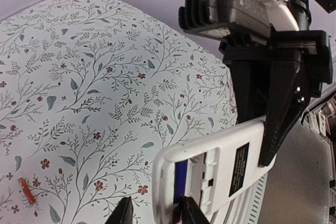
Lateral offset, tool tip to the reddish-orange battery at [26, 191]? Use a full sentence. The side offset from the fingertips to the reddish-orange battery at [26, 191] works out to 19.9 centimetres to the left.
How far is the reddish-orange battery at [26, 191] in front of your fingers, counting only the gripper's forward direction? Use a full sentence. The approach depth from the fingertips to the reddish-orange battery at [26, 191] is about 8.9 centimetres.
